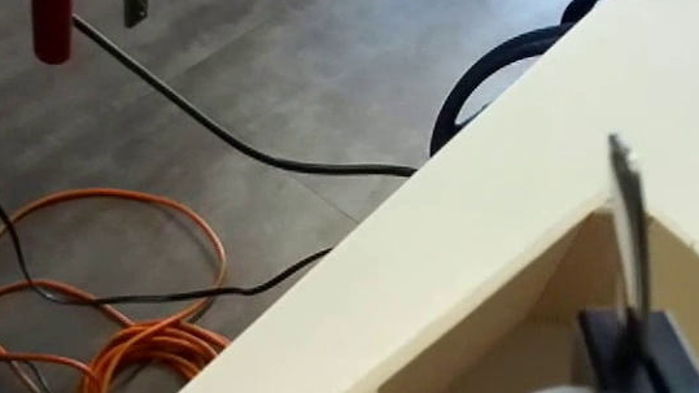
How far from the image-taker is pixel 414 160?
1.52 metres

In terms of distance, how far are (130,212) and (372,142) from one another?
0.39 m

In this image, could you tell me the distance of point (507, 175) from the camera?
36.2 centimetres

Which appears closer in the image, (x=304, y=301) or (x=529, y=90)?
(x=304, y=301)

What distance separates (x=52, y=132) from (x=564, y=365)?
1242mm

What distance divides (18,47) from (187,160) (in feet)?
1.06

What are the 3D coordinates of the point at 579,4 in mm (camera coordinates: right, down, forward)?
(364, -303, 1501)

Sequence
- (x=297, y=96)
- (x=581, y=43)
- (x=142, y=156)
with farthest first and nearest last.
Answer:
(x=297, y=96) → (x=142, y=156) → (x=581, y=43)

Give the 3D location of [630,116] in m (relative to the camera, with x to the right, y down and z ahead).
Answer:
(0.120, -0.034, 0.399)

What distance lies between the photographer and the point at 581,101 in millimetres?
398

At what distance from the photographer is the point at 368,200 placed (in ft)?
4.76

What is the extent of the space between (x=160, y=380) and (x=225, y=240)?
233 millimetres

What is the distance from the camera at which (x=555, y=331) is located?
0.31 m

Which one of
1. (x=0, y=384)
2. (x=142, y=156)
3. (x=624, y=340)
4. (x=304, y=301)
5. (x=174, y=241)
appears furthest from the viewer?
(x=142, y=156)

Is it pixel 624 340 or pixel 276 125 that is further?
pixel 276 125

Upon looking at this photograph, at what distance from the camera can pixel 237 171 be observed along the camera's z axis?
144.7 centimetres

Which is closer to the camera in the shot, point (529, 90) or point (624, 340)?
point (624, 340)

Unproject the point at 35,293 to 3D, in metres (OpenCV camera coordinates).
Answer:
(-0.397, 0.126, 1.256)

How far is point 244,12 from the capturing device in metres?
1.67

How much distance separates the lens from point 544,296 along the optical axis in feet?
0.99

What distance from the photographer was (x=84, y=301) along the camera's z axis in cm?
125.9

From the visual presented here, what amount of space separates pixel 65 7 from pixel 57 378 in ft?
2.41

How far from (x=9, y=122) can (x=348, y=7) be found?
61.1 cm
